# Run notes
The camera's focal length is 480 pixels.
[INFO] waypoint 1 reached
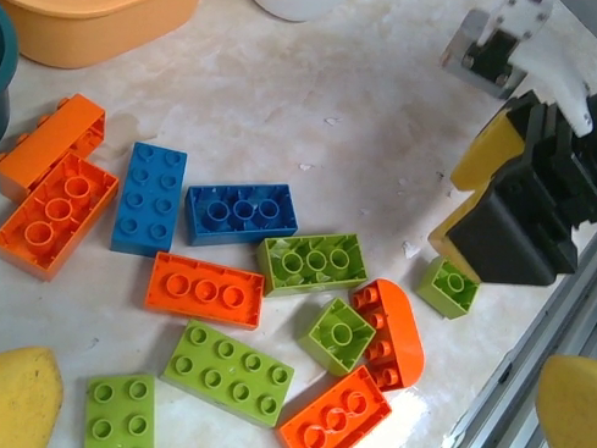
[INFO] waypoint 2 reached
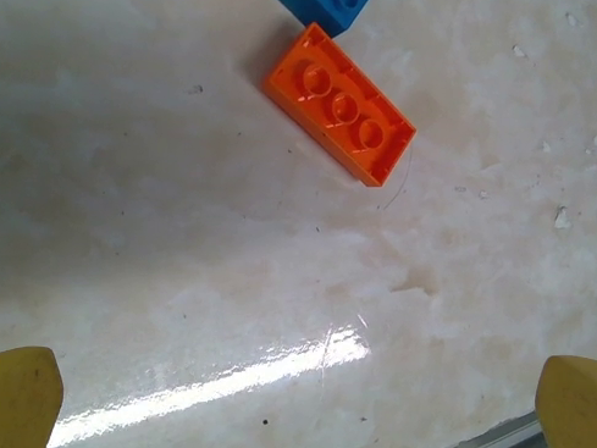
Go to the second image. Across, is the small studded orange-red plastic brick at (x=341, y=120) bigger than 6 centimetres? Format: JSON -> {"estimate": false}
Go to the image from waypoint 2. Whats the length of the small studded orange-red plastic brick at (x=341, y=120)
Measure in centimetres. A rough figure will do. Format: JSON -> {"estimate_cm": 6}
